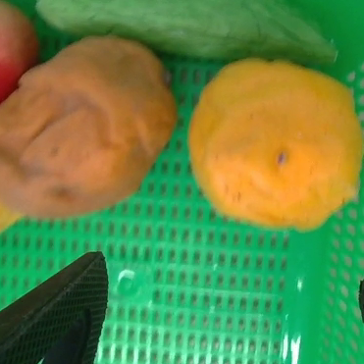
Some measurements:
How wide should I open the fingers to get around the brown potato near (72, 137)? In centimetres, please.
I'd say 8.3 centimetres.
